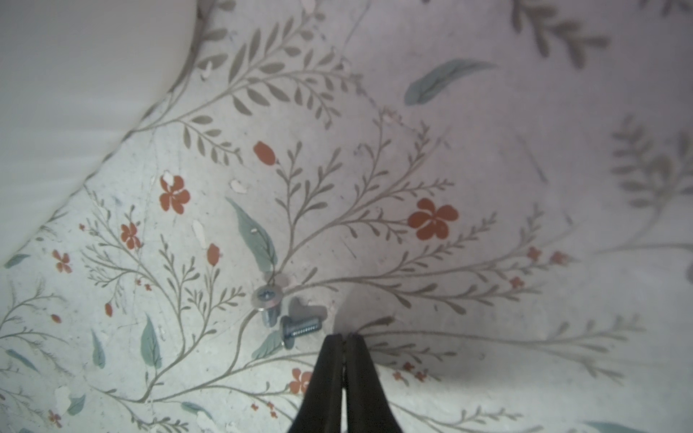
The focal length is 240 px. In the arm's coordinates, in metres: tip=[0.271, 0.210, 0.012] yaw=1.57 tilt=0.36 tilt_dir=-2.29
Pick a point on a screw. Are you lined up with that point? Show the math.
Screw: pixel (268, 295)
Going straight down, the gripper lands at: (345, 349)
Error right in the image ≈ -0.035 m
Error up in the image ≈ 0.015 m
Image right, in the arm's axes = (cos(yaw), sin(yaw)) = (cos(1.57), sin(1.57)) = (0.001, 1.000)
Image up, in the arm's axes = (-sin(yaw), cos(yaw)) = (-1.000, 0.001)
Move = error right × image right + error up × image up = -0.035 × (0.001, 1.000) + 0.015 × (-1.000, 0.001) = (-0.015, -0.035) m
New position = tip + move = (0.271, 0.210) + (-0.015, -0.035) = (0.256, 0.175) m
Length of the move = √((-0.015)² + (-0.035)²) = 0.038 m
Lined up (within 0.02 m)? 0.038 ≥ 0.02, so no
